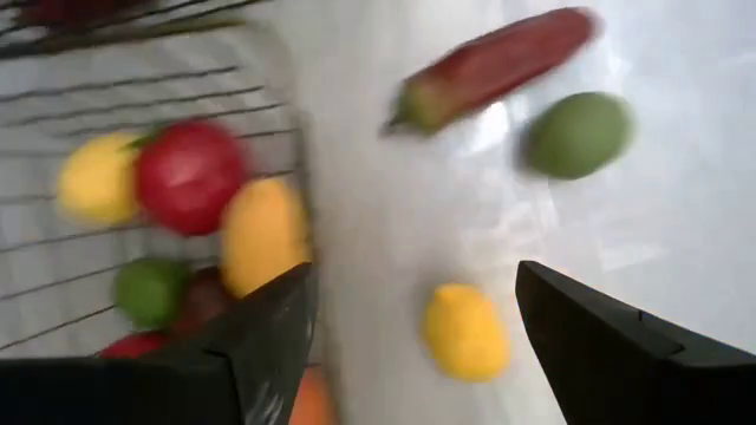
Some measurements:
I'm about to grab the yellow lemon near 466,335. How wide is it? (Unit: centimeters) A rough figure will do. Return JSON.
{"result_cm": 5}
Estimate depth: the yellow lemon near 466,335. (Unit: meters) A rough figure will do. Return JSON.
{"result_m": 0.24}
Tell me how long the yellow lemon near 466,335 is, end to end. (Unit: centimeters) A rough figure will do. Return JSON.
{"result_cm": 7}
